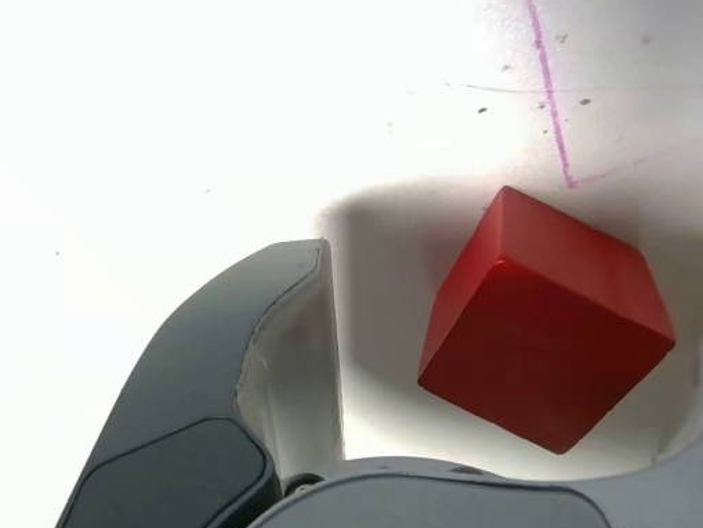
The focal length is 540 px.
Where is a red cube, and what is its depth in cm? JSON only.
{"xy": [551, 322], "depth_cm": 11.1}
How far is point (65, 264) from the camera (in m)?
0.20
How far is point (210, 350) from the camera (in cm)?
8.8
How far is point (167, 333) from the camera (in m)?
0.09
